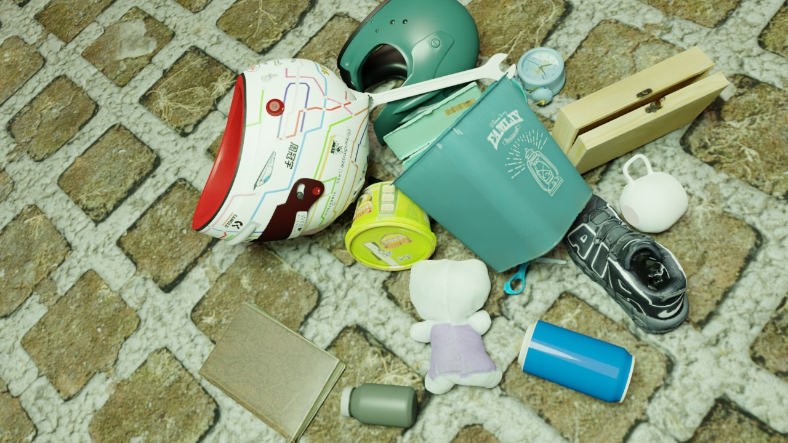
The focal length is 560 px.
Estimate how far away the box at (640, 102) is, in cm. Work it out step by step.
Edge pixels: (560, 148), (721, 73)
Actual size parallel to the image plane ≈ 28.1 cm
Apparent size = √((721 - 560)² + (148 - 73)²) = 178 px
Depth = focal length × actual size / apparent size = 560 × 28.1 / 178 = 88.4 cm
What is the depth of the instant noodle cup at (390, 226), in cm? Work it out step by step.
Edge pixels: (344, 238), (436, 238)
Actual size parallel to the image plane ≈ 15.1 cm
Apparent size = 436 - 344 = 92 px
Depth = focal length × actual size / apparent size = 560 × 15.1 / 92 = 91.9 cm
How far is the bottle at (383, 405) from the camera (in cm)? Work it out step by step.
Edge pixels: (340, 401), (417, 408)
Actual size parallel to the image plane ≈ 11.7 cm
Apparent size = √((417 - 340)² + (408 - 401)²) = 77 px
Depth = focal length × actual size / apparent size = 560 × 11.7 / 77 = 85.1 cm
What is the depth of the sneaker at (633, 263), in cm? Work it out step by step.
Edge pixels: (579, 213), (686, 317)
Actual size parallel to the image plane ≈ 21.7 cm
Apparent size = √((686 - 579)² + (317 - 213)²) = 149 px
Depth = focal length × actual size / apparent size = 560 × 21.7 / 149 = 81.6 cm
